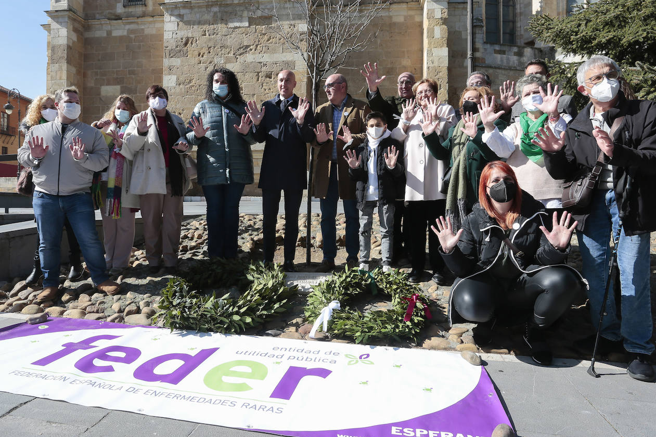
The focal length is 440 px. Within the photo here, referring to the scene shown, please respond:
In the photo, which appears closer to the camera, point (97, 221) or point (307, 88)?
point (97, 221)

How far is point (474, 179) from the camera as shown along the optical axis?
3929mm

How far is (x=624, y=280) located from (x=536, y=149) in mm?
1181

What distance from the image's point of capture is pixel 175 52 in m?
14.0

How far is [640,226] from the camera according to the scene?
2781 mm

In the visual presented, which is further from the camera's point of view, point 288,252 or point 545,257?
point 288,252

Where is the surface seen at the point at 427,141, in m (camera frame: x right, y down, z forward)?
(0.93, -0.72, 4.14)

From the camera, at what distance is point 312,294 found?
4.03 metres

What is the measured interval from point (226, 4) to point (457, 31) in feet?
23.7

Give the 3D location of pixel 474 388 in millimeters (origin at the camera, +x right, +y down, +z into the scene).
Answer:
(857, 996, 2572)

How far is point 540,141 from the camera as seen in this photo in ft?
10.3

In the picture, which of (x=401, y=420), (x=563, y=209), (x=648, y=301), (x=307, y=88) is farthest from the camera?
(x=307, y=88)

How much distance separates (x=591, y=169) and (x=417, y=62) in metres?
11.9

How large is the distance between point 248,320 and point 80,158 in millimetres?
2346

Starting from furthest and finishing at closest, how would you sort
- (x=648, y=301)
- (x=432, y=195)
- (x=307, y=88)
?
(x=307, y=88) → (x=432, y=195) → (x=648, y=301)

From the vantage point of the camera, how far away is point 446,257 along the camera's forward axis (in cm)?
307

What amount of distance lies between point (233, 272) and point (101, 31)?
15433 millimetres

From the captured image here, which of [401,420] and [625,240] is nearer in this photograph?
[401,420]

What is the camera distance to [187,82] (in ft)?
45.8

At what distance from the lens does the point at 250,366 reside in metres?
2.88

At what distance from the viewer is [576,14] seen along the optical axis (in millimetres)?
7973

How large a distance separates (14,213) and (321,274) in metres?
6.32

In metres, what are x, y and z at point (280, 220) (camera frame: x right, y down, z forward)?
(-0.79, 0.03, 7.47)
